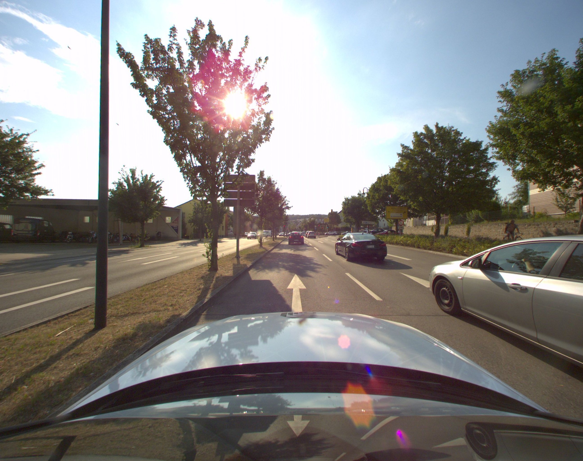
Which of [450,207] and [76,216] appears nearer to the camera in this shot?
[450,207]

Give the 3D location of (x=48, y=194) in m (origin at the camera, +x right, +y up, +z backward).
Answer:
(-14.94, 2.07, -13.21)

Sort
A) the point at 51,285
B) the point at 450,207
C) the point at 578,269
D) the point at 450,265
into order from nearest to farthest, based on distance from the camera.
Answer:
the point at 578,269
the point at 450,265
the point at 51,285
the point at 450,207

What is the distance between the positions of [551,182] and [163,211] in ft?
139

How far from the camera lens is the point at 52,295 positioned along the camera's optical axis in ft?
17.4

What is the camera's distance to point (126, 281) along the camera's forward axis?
678 centimetres

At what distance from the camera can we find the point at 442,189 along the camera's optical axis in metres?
14.4

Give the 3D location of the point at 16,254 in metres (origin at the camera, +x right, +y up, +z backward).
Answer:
(-18.86, -1.66, -14.76)

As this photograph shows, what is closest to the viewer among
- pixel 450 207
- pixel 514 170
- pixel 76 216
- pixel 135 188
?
pixel 514 170

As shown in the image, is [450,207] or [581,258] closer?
[581,258]

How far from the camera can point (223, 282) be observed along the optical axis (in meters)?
6.02

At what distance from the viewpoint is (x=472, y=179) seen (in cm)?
1512

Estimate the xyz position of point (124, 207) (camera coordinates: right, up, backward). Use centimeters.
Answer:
(-1547, 198, -1978)

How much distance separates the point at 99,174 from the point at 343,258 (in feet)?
34.2

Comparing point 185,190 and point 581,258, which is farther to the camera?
point 185,190

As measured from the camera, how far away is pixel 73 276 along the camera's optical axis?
7554 millimetres

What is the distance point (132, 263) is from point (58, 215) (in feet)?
127

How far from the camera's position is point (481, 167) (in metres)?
14.6

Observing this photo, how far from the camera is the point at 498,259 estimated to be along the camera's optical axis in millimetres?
3016

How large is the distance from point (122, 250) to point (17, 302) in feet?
54.4

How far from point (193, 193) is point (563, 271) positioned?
8.28 metres

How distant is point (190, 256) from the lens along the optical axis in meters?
13.7

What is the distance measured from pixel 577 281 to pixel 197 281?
22.4 feet
